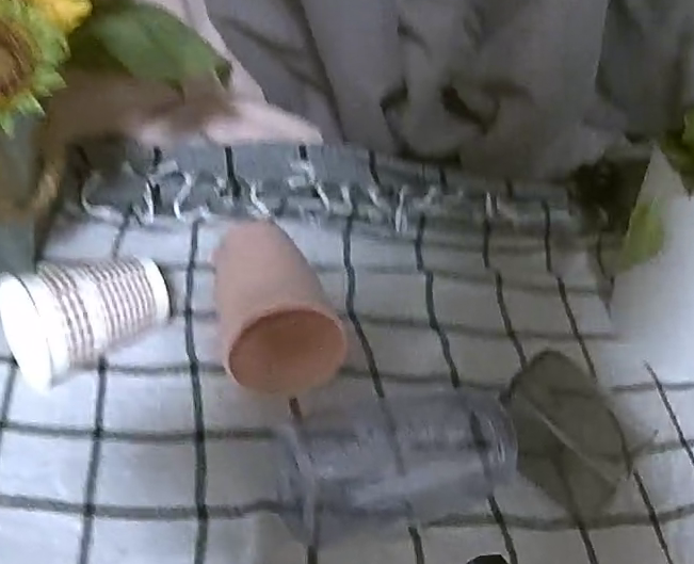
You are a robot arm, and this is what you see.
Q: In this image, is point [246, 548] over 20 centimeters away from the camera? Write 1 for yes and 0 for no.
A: 1
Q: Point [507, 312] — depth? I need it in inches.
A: 20.1 inches
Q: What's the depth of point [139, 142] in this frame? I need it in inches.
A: 21.1 inches
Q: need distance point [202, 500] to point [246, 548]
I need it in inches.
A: 1.5 inches
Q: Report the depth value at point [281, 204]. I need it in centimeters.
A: 54.4 centimeters
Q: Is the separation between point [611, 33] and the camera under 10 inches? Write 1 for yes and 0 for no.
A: 0
